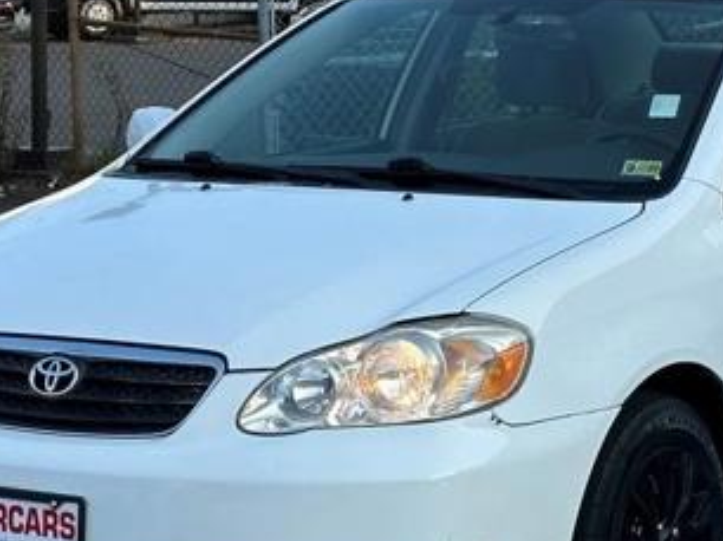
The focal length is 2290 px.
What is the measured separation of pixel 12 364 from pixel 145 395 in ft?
1.00

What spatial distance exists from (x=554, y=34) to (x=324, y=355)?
5.06 ft

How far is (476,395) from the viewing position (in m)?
4.36

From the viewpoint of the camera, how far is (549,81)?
545cm

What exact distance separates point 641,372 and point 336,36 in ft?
5.77

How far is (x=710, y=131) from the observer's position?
203 inches

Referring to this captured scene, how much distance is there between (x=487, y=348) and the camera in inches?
173

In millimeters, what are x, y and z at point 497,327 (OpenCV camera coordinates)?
(262, 110, 4421)

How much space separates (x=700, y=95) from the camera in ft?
17.3

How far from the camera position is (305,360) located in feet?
14.3

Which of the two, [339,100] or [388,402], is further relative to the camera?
[339,100]

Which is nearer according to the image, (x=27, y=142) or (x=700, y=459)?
(x=700, y=459)

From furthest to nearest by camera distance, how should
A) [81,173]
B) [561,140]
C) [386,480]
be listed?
[81,173]
[561,140]
[386,480]

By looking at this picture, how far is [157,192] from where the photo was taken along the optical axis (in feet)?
17.5

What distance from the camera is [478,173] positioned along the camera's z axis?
17.0ft

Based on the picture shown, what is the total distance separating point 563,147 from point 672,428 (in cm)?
83

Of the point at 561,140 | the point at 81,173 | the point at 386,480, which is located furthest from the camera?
the point at 81,173

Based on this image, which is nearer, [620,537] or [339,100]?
[620,537]

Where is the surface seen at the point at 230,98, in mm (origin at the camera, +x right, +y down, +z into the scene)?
(-339, -447, 5976)

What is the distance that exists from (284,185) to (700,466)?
1.18 metres

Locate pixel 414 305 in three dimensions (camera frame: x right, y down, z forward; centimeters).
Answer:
(10, 7, 445)

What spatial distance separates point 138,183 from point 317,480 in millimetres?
1460

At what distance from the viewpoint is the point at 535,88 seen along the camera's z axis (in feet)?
17.9
